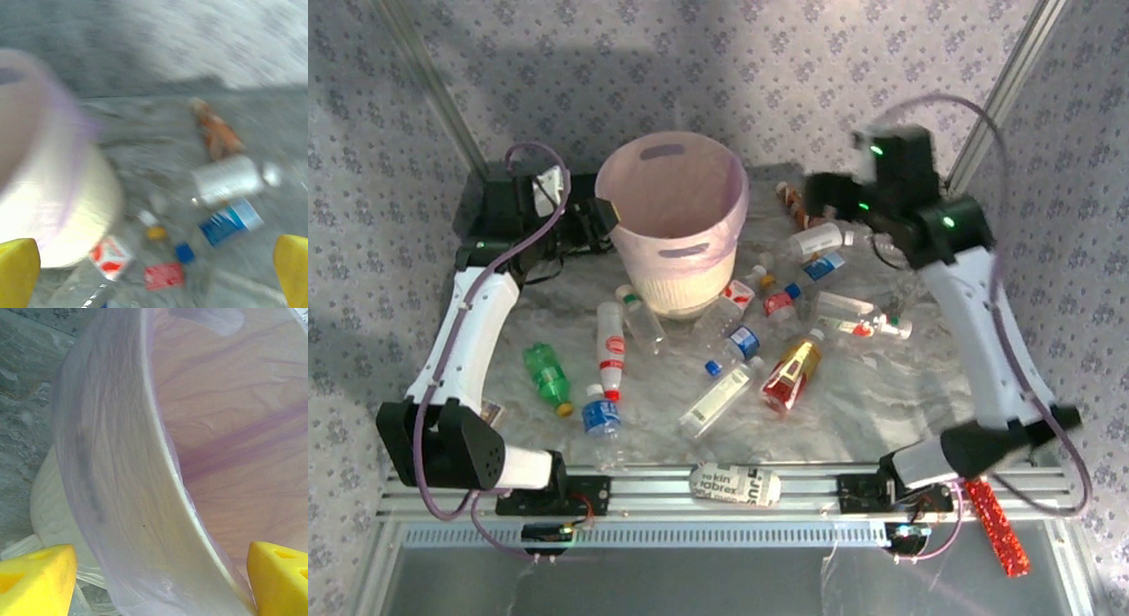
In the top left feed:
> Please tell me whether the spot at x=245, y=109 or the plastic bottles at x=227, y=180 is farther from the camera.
the spot at x=245, y=109
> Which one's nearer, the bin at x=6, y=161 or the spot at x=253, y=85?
the bin at x=6, y=161
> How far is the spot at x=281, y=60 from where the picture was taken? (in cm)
49.9 cm
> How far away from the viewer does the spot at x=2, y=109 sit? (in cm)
39.6 cm
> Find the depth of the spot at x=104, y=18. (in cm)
47.2 cm
